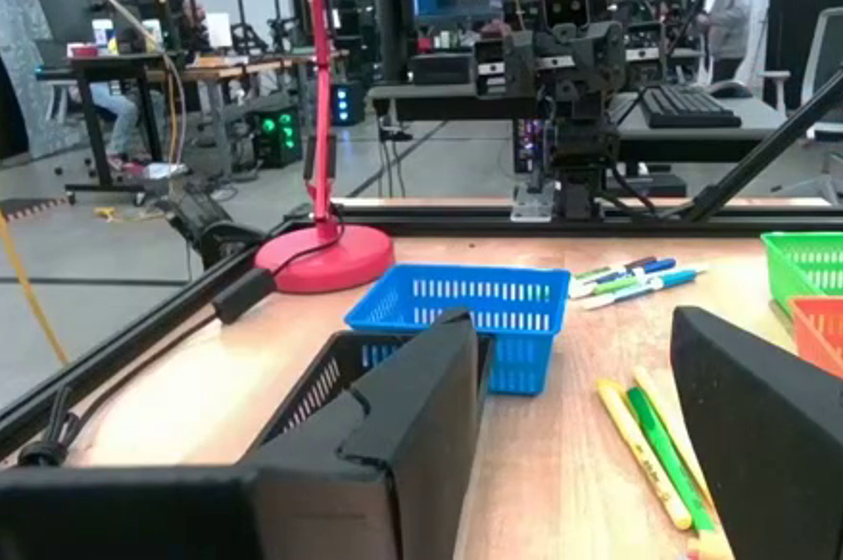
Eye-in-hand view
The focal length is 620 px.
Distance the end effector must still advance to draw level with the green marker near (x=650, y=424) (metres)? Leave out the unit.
0.231
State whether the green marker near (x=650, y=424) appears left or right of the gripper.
right
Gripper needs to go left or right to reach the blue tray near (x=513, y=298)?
left
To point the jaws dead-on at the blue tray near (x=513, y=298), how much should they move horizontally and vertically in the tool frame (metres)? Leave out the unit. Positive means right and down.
-0.010, 0.184
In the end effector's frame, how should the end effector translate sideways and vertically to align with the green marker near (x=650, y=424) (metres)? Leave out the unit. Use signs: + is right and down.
0.077, 0.201
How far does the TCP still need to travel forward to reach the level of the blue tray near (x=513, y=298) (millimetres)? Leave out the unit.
373
